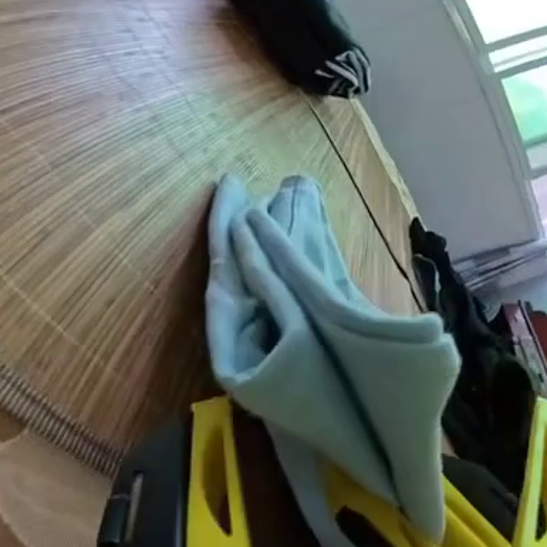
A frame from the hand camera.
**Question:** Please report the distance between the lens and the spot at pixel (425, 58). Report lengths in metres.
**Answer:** 3.30 meters

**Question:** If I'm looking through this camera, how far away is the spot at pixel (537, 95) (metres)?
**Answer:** 3.33 meters

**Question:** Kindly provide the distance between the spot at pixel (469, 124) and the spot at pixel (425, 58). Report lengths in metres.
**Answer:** 0.74 meters

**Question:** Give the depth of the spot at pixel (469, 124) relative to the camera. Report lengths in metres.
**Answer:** 3.49 meters

